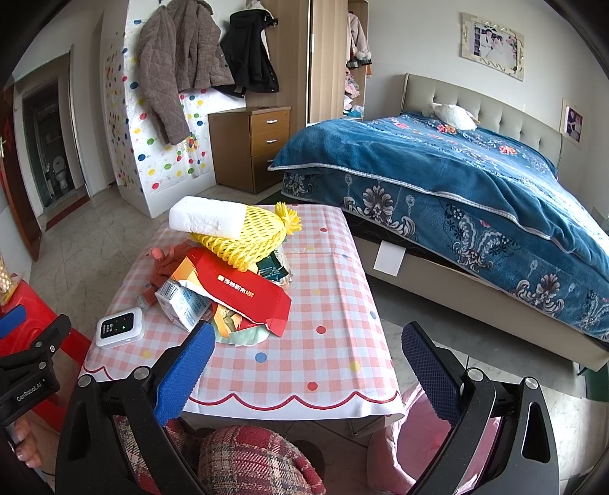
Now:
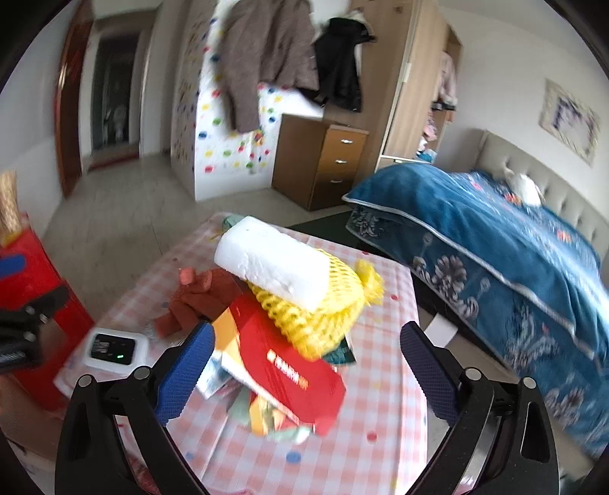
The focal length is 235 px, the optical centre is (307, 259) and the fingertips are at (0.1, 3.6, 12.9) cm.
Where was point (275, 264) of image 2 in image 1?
[205, 214]
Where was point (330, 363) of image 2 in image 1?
[270, 280]
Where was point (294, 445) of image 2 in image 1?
[258, 347]
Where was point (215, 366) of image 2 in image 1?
[186, 298]
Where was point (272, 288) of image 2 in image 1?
[208, 231]
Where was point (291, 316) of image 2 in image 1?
[224, 246]
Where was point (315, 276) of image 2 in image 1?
[234, 214]
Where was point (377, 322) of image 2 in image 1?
[310, 249]
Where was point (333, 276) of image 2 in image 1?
[255, 219]
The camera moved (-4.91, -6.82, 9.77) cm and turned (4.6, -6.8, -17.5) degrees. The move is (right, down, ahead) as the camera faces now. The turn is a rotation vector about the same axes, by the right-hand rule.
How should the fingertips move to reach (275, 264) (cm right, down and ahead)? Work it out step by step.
In image 1: (205, 214)
Lens distortion: too large to triangulate
Depth by eye ≈ 19.0 cm
Right of the camera = (x - centre x) × depth / focal length = (275 - 307) × 19.0 / 235 = -2.6 cm
Down from the camera = (y - centre y) × depth / focal length = (264 - 259) × 19.0 / 235 = 0.4 cm
Offset = (right, down, depth) - fingertips = (-2.6, 0.4, 19.0) - (0.1, 3.6, 12.9) = (-2.7, -3.2, 6.1) cm
Between the fingers? no
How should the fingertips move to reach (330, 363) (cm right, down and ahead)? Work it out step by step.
In image 1: (270, 280)
Lens distortion: too large to triangulate
Depth by eye ≈ 23.5 cm
Right of the camera ≈ 2.4 cm
Down from the camera ≈ 11.2 cm
Offset = (right, down, depth) - fingertips = (2.4, 11.2, 23.5) - (0.1, 3.6, 12.9) = (2.3, 7.6, 10.6) cm
Between the fingers? no
